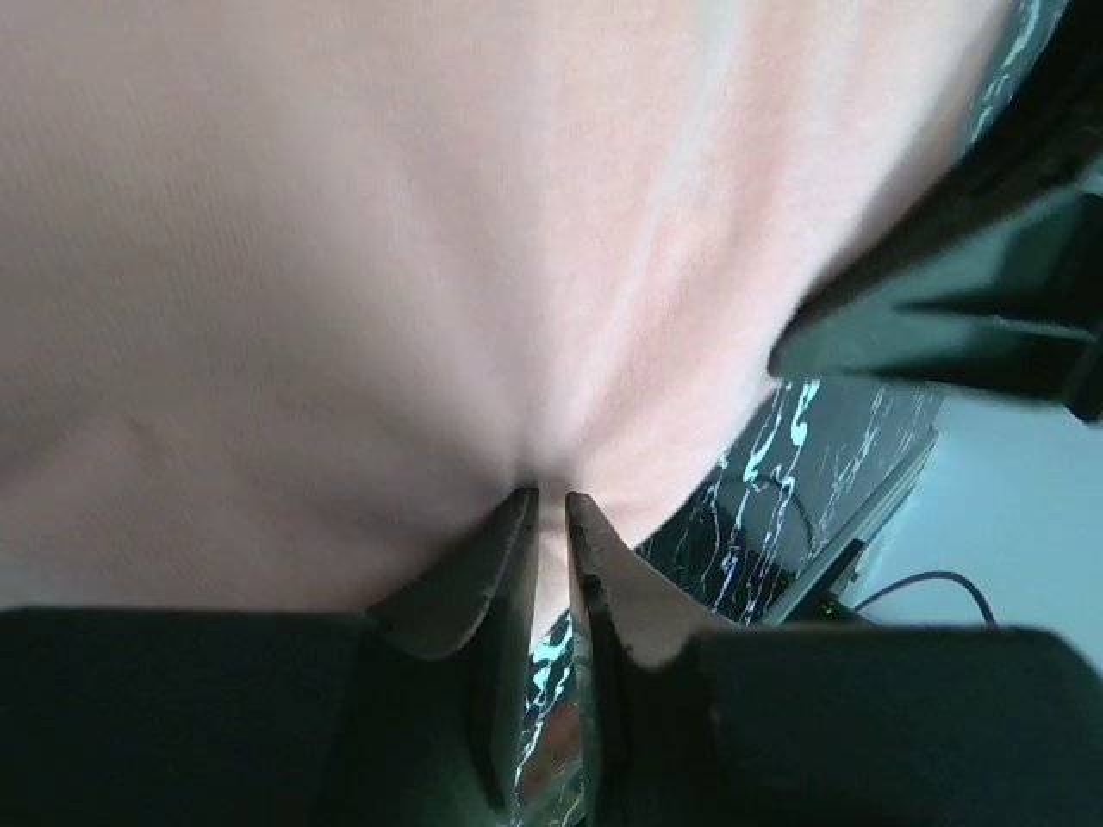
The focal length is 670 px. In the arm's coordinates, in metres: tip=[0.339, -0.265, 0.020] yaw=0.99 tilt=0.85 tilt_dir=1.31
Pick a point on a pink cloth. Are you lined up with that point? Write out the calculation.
Pink cloth: at (357, 267)
Where the gripper would land if lowered straight down: (535, 500)
Error right in the image ≈ -0.034 m
Error up in the image ≈ 0.065 m
Image right, in the arm's axes = (cos(yaw), sin(yaw)) = (cos(0.99), sin(0.99)) = (0.549, 0.836)
Image up, in the arm's axes = (-sin(yaw), cos(yaw)) = (-0.836, 0.549)
Move = error right × image right + error up × image up = -0.034 × (0.549, 0.836) + 0.065 × (-0.836, 0.549) = (-0.073, 0.007) m
Target = tip + move = (0.339, -0.265) + (-0.073, 0.007) = (0.266, -0.258) m
Distance to move = √((-0.073)² + 0.007²) = 0.073 m
Lined up (within 0.02 m)? 0.073 ≥ 0.02, so no
